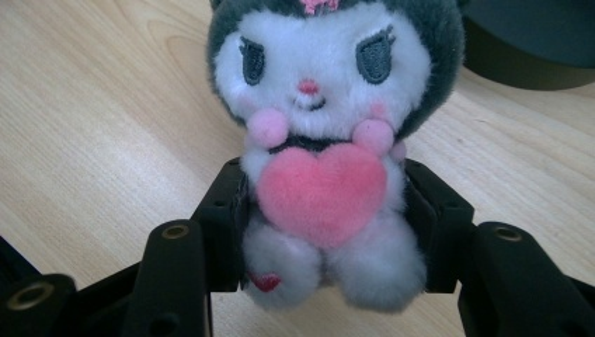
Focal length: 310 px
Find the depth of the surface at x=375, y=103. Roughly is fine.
68 mm
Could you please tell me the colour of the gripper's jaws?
They are black.
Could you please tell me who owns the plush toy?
I'm sorry, but I can't tell who owns it from a photo.
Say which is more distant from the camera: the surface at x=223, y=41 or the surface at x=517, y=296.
the surface at x=223, y=41
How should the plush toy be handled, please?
Please grip it gently around the body so that its soft fabric isn't crushed or torn.
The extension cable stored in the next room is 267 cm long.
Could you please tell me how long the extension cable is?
It is 267 cm long.
